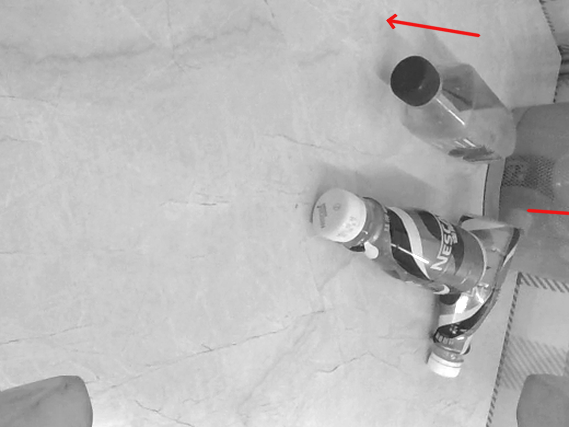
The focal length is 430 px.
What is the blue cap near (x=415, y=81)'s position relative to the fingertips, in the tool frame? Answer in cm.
right 7.8, up 3.9 and forward 24.1
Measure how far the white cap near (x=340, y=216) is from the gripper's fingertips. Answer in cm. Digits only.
17.7
